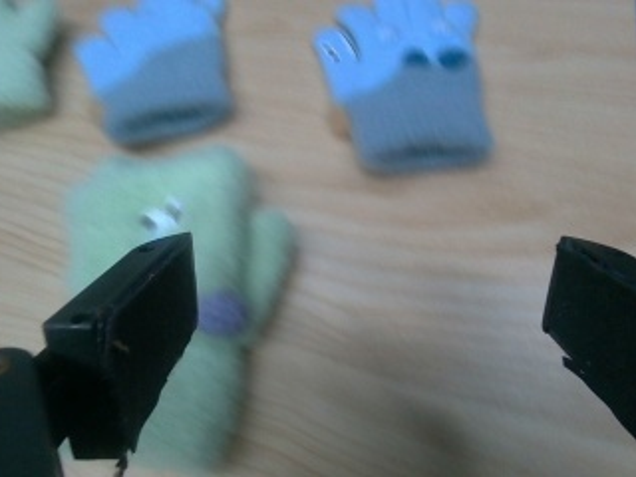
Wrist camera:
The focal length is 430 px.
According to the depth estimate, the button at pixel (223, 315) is 0.136 m from the camera.
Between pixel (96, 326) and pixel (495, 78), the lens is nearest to pixel (96, 326).
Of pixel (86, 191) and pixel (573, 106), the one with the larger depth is pixel (573, 106).
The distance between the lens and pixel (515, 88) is 0.207 m.
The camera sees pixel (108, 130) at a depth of 0.189 m.
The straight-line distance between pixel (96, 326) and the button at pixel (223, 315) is 0.075 m.
